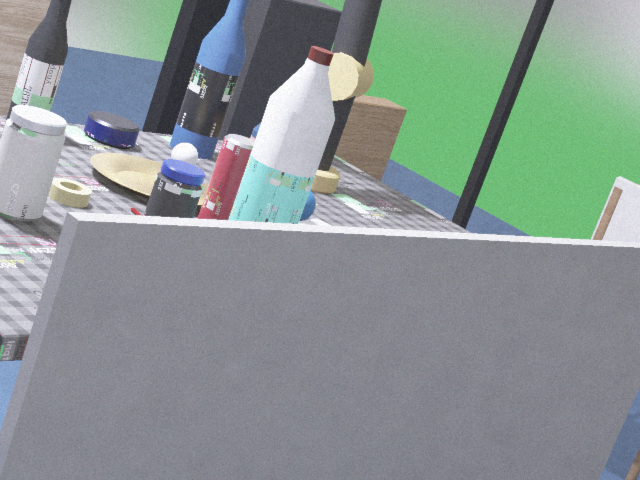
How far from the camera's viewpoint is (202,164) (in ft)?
7.46

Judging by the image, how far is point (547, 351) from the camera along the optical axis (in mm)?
1982

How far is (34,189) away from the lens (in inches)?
66.54

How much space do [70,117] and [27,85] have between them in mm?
4022

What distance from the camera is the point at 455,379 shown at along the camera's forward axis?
1844 millimetres

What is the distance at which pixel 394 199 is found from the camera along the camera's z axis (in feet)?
8.22

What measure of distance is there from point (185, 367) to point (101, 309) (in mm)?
155

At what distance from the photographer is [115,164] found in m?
2.06

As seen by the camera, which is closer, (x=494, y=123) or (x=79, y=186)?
(x=79, y=186)

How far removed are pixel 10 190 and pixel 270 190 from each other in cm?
32.2

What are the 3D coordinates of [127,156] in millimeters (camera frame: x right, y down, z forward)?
(-295, -128, 2101)

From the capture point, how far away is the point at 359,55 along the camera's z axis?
231.0 cm

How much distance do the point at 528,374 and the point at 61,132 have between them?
75.4cm

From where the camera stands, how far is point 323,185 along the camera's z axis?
92.59 inches

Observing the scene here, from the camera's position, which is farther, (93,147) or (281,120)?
(93,147)

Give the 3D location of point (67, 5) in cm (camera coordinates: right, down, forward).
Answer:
(-37.6, -35.0, 204.6)

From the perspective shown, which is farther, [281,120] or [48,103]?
[48,103]
